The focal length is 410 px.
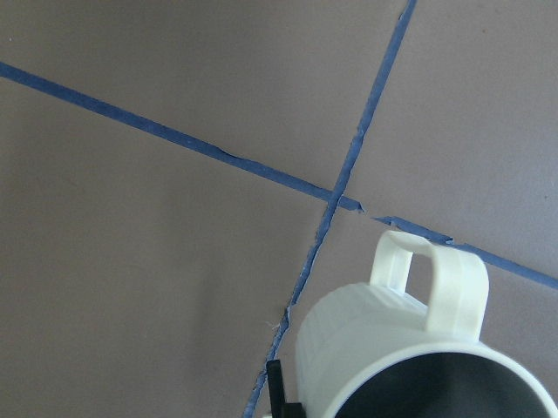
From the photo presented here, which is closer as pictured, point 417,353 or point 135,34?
point 417,353

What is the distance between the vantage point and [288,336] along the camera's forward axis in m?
0.373

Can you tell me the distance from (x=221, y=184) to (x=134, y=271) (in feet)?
0.341

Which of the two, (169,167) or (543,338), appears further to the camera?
(543,338)

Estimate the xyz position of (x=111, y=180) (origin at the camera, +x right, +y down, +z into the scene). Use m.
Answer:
(-0.136, -0.025, 0.328)

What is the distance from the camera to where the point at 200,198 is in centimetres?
34.2

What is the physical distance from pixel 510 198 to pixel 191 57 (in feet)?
1.051

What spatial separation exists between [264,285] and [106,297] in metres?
0.134

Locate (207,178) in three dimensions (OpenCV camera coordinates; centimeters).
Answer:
(-6.0, -2.8, 34.0)

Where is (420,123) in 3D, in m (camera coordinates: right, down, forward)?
(0.127, -0.079, 0.364)

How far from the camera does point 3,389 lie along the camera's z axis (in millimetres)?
338

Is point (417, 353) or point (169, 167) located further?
point (169, 167)

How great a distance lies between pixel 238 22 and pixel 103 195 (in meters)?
0.178

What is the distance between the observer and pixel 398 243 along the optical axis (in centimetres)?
21.1

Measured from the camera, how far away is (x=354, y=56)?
345 millimetres

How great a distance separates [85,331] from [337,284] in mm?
223

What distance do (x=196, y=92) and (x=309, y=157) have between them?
10.8cm

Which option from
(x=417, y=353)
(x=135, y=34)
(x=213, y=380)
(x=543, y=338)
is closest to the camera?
(x=417, y=353)

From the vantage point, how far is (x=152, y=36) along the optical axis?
1.041 feet

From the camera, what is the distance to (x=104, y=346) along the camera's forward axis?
347 mm

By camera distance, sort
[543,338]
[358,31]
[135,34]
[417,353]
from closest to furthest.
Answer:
[417,353] < [135,34] < [358,31] < [543,338]

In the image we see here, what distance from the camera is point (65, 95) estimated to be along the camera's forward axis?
0.313m

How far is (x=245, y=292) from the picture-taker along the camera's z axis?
1.182 ft
